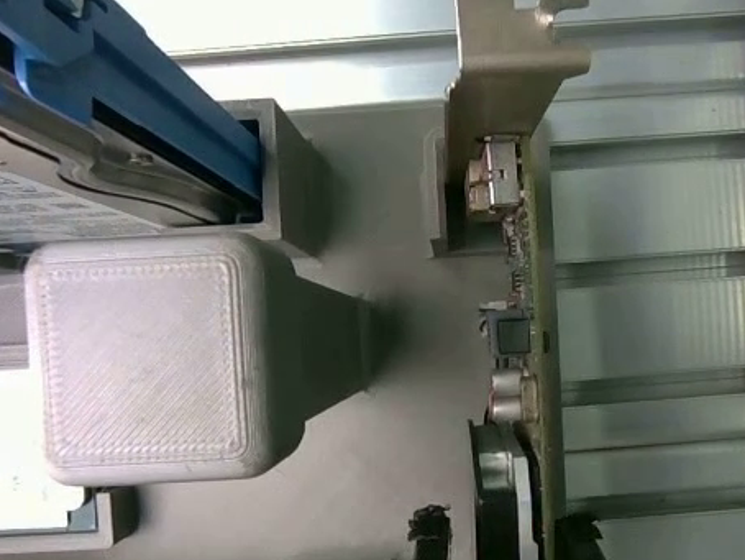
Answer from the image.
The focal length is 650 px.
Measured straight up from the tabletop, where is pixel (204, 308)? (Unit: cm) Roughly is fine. roughly 14 centimeters
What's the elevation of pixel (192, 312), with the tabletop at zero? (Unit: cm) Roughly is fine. roughly 14 centimeters
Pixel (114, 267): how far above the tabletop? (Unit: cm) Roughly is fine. roughly 14 centimeters
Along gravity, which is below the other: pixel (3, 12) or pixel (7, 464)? pixel (7, 464)
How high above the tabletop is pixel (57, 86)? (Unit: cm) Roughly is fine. roughly 13 centimeters
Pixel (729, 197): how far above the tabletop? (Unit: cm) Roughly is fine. roughly 0 centimeters
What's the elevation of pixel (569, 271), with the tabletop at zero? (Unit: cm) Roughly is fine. roughly 0 centimeters
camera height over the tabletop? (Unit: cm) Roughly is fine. roughly 21 centimeters
